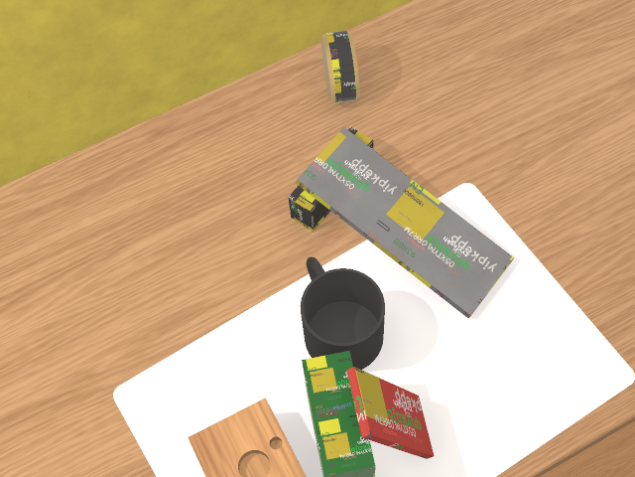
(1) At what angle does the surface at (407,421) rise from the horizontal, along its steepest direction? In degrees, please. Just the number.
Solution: 61
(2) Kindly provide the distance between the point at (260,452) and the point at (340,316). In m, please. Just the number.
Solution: 0.184
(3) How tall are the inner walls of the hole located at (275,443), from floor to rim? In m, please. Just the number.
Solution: 0.010
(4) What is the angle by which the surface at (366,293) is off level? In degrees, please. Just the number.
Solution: 90
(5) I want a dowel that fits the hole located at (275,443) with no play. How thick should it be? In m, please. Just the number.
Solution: 0.013
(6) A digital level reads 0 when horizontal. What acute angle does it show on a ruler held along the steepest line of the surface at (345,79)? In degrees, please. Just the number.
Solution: 59
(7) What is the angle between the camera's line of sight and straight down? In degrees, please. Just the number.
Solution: 29
